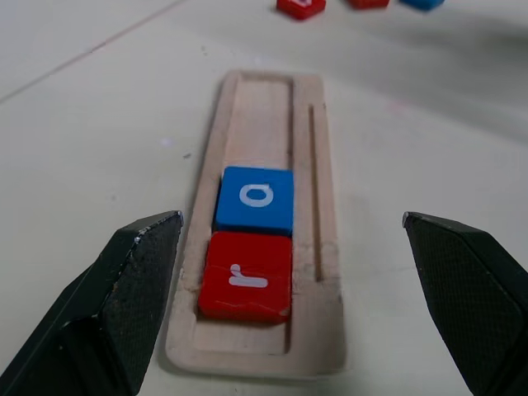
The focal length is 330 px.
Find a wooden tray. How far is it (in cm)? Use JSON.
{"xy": [270, 119], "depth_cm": 18.6}
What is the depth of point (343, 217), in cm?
15.2
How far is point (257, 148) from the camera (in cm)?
17.2
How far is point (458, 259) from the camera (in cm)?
7.5
